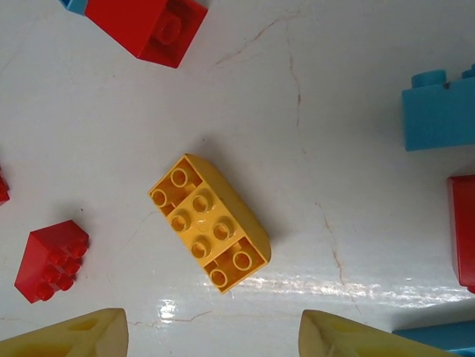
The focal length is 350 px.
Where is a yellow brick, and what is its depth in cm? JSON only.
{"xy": [209, 222], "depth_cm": 16.3}
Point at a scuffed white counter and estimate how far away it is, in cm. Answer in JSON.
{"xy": [325, 106], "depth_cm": 14.7}
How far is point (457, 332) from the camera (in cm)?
13.4
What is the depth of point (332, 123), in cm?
14.7
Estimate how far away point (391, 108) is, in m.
0.136
